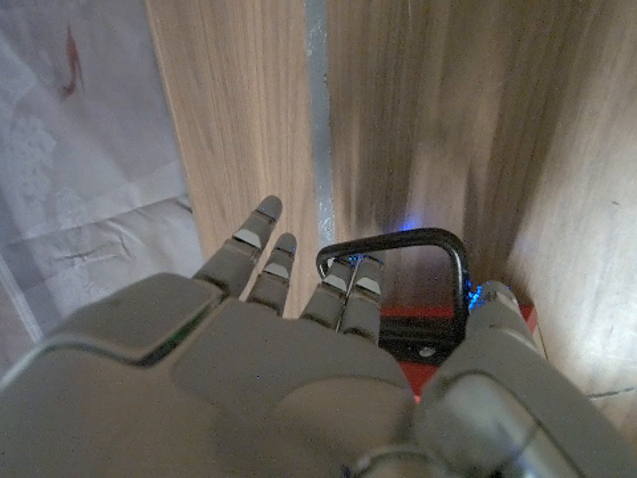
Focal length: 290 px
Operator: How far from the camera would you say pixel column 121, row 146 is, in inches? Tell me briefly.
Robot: Estimated at 14.1 in.
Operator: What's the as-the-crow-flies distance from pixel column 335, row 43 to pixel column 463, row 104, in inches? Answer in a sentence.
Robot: I'd say 3.7 in.
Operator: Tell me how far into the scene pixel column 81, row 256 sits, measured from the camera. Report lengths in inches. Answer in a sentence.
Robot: It's about 13.9 in away.
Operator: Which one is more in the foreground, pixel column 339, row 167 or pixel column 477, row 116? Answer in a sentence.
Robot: Pixel column 477, row 116 is closer.
